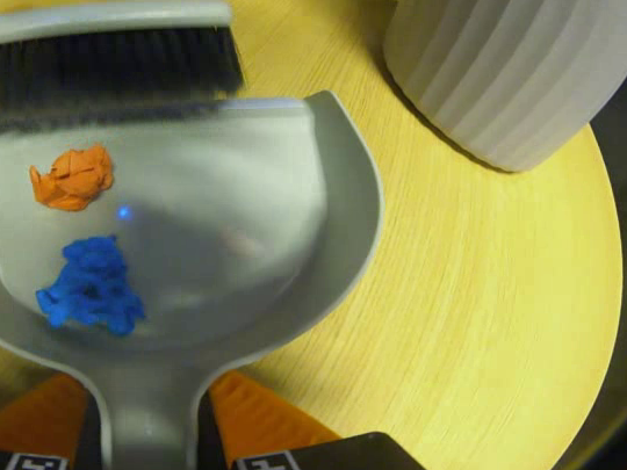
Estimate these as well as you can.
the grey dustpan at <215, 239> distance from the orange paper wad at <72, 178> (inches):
2.8
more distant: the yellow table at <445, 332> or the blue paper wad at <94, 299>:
yellow table
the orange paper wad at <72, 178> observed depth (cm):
13.3
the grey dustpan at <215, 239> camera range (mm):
155
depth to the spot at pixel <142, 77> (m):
0.128
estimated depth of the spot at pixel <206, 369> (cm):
11.8
